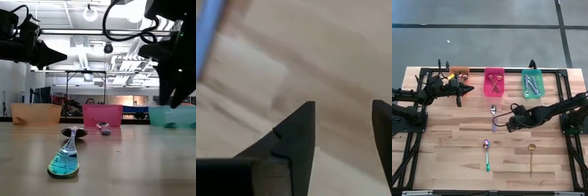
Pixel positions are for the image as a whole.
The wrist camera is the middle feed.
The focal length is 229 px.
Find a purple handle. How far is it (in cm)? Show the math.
Location: (206, 25)
Edges: (201, 6), (221, 14)
Size in pixels = √((221 - 201)² + (14 - 6)²) = 22 px
Actual size ≈ 1.8 cm
Distance = focal length × actual size / size in pixels = 229 × 1.8 / 22 = 18.7 cm
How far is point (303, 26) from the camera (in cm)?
17.4
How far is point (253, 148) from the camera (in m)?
0.062
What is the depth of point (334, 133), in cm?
16.9
